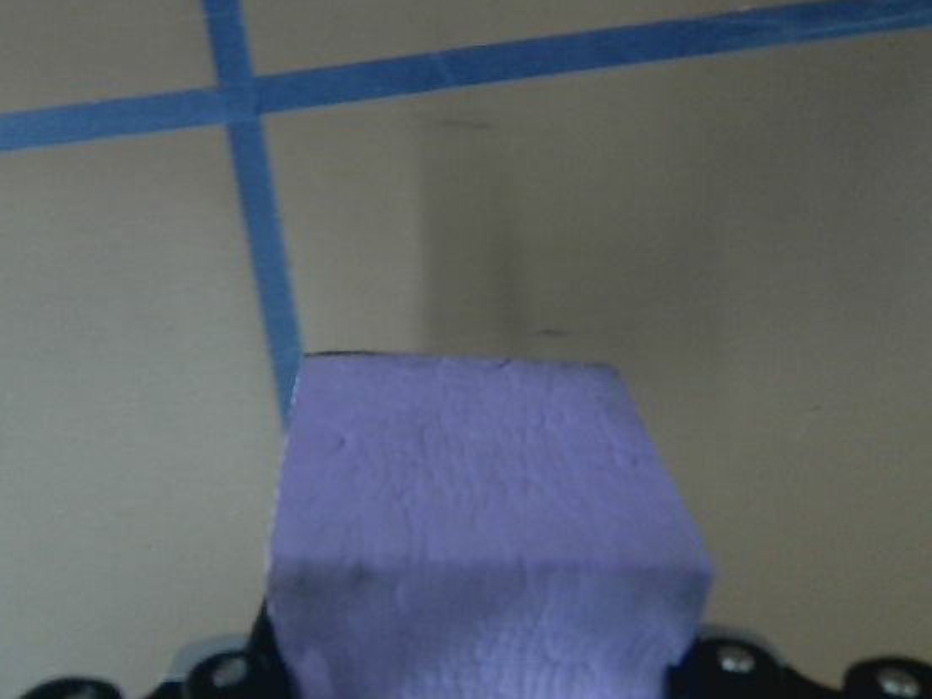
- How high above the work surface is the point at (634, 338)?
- 0.0 centimeters
